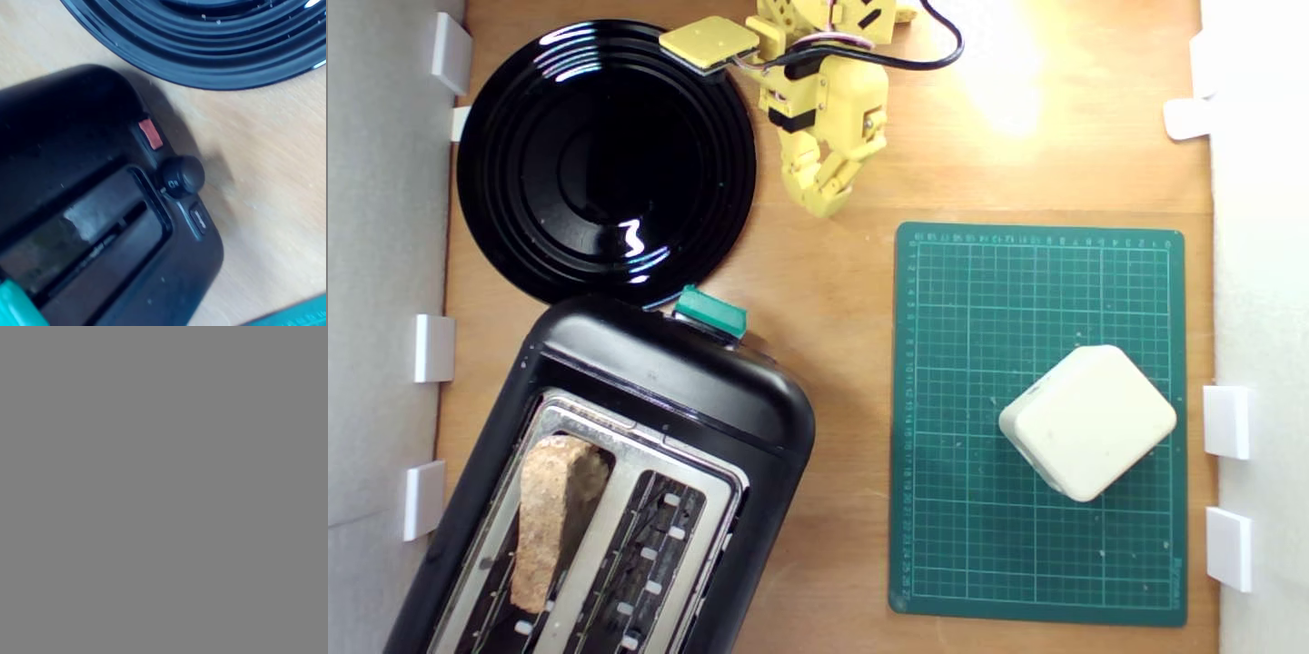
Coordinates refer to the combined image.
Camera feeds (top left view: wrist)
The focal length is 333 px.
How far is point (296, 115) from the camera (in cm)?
27.9
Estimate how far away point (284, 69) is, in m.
0.245
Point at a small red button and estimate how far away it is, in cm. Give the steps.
Pixel: (151, 134)
Endpoints: (143, 120), (159, 147)
Apparent size = √((159 − 143)² + (147 − 120)²) = 31 px
Physical size ≈ 2.7 cm
Distance from the camera = focal length × physical size / apparent size = 333 × 2.7 / 31 = 29.0 cm
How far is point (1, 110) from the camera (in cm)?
20.8
